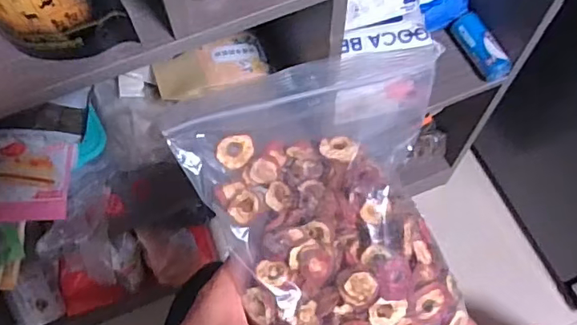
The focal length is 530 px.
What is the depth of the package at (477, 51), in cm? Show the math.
Edges: (459, 17), (502, 79)
Physical size ≈ 11.7 cm
Apparent size = √((502 - 459)² + (79 - 17)²) = 75 px
Distance = focal length × physical size / apparent size = 530 × 11.7 / 75 = 82.7 cm
